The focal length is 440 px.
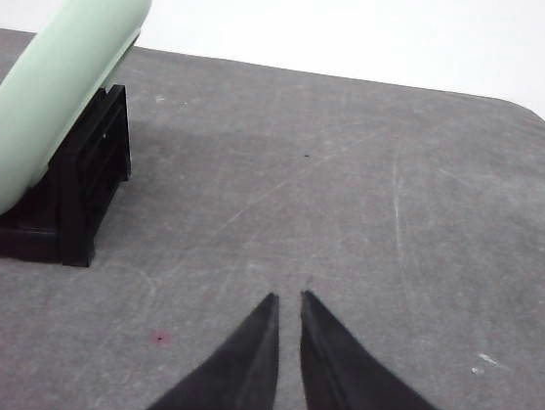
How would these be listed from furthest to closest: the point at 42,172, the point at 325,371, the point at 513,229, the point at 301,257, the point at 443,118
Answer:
1. the point at 443,118
2. the point at 513,229
3. the point at 301,257
4. the point at 42,172
5. the point at 325,371

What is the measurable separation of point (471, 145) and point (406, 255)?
269mm

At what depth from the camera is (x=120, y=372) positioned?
23.0cm

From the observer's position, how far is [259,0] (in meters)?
0.64

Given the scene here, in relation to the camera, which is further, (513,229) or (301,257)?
(513,229)

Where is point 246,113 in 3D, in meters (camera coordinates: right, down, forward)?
(-0.031, -0.108, 0.526)

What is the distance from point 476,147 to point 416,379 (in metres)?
0.38

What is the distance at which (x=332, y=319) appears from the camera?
10.6cm

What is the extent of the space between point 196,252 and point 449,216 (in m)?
0.23

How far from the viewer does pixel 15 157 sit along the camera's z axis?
21.3 centimetres

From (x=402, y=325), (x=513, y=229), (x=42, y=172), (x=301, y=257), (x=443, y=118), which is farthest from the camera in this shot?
(x=443, y=118)

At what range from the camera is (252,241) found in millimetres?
330

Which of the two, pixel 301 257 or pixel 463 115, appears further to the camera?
pixel 463 115

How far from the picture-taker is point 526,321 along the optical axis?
29.6cm

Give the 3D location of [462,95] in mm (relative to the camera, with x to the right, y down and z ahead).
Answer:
(309, -178, 708)

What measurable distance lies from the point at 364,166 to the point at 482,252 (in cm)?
14.8

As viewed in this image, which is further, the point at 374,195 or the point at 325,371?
the point at 374,195

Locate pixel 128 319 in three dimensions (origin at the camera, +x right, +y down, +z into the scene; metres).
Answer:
(-0.082, 0.065, 0.257)

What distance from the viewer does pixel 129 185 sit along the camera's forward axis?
0.37 m

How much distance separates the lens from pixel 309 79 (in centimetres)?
66.9

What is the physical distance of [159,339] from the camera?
249 millimetres

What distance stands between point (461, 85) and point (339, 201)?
0.42m

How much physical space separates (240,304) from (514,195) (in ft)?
1.06
